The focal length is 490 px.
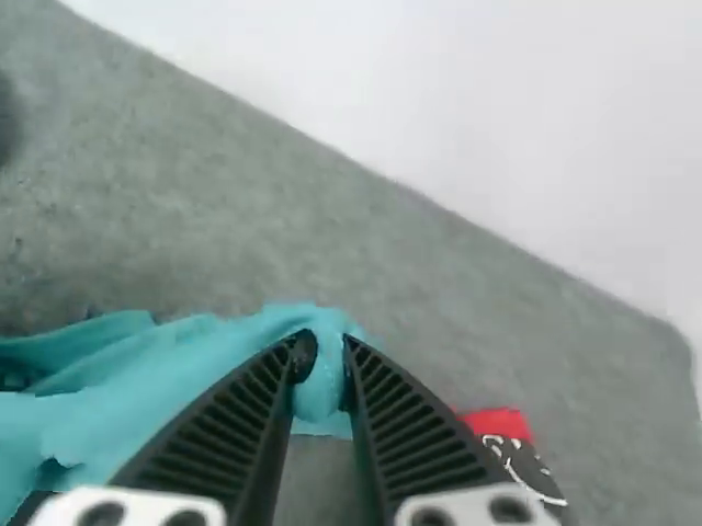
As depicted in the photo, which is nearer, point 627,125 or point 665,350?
point 627,125

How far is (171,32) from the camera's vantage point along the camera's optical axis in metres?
0.489

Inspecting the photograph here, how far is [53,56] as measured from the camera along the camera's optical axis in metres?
0.451

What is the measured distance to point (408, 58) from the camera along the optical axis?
0.449 meters

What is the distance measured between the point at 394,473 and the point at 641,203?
51.3cm

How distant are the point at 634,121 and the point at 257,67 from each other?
0.359m

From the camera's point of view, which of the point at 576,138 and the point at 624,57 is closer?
the point at 624,57

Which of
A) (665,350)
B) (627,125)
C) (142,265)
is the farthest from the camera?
(665,350)

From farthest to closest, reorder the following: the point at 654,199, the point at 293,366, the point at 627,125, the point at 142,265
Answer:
the point at 654,199, the point at 627,125, the point at 142,265, the point at 293,366

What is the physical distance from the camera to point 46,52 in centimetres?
45.1

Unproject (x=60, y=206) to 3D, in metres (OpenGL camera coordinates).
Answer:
(-0.230, 0.044, -0.381)

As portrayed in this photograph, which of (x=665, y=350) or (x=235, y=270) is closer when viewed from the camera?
(x=235, y=270)

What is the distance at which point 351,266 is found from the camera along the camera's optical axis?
46.5 centimetres

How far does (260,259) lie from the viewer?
429 mm

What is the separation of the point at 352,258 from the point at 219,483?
1.283 feet

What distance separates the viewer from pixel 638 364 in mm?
557

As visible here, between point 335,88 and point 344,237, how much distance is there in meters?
0.149

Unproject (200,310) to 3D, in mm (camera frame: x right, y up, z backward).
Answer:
(-124, -36, -382)

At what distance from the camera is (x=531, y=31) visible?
40.7 centimetres

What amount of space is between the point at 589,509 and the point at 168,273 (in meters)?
0.409

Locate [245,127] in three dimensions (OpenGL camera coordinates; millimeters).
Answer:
(-118, 138, -502)

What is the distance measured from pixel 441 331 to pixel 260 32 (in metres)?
0.330

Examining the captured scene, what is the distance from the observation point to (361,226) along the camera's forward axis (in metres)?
0.497
